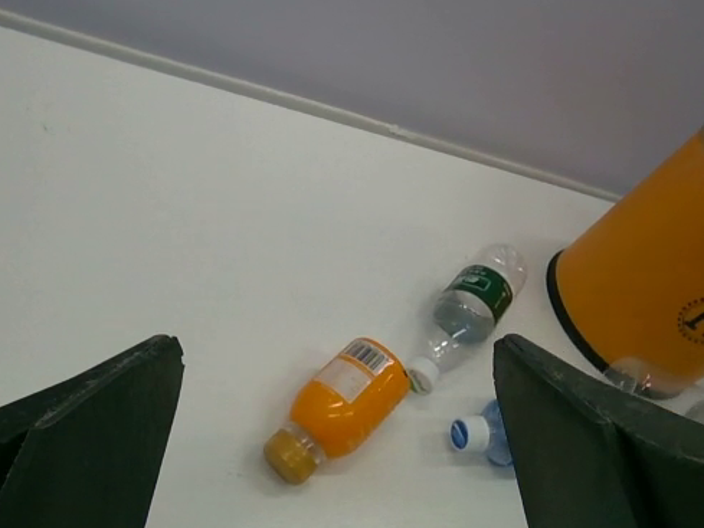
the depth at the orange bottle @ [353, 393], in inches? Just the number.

16.3

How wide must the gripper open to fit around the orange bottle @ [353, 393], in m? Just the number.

0.058

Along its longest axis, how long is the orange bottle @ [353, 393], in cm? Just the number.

12.0

